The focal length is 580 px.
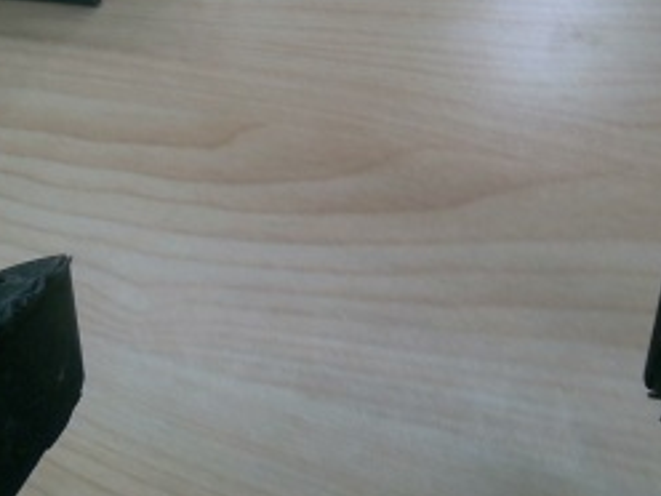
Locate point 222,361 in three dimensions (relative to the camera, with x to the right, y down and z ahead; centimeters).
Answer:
(-2.9, 3.0, 15.3)

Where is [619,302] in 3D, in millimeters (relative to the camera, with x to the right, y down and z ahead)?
(74, 14, 151)

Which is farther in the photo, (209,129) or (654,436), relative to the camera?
(209,129)

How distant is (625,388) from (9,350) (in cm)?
13.1

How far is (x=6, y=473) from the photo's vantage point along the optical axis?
68mm

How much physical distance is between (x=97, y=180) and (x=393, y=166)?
0.320 feet

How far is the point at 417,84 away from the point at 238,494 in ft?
0.461

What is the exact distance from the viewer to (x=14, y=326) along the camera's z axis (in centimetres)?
7.0

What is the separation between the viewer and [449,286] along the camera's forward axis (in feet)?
0.519

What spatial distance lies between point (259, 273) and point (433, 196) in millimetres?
56

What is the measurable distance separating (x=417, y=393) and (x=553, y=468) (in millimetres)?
34

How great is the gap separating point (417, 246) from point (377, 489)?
0.215 ft

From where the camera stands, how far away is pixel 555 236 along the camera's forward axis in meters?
0.163

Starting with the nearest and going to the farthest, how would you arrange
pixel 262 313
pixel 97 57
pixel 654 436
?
1. pixel 654 436
2. pixel 262 313
3. pixel 97 57

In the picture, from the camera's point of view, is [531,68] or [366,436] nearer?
[366,436]

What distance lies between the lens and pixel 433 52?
207 millimetres

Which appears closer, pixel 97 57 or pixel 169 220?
pixel 169 220

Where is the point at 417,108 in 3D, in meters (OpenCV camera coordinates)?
(0.029, -0.047, 0.193)

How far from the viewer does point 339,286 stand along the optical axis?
16.1 cm

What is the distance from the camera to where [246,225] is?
0.175 m

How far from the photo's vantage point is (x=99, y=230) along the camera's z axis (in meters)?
0.179

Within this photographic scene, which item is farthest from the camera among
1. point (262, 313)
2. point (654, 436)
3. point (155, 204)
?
point (155, 204)

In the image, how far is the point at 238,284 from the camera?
0.540 feet
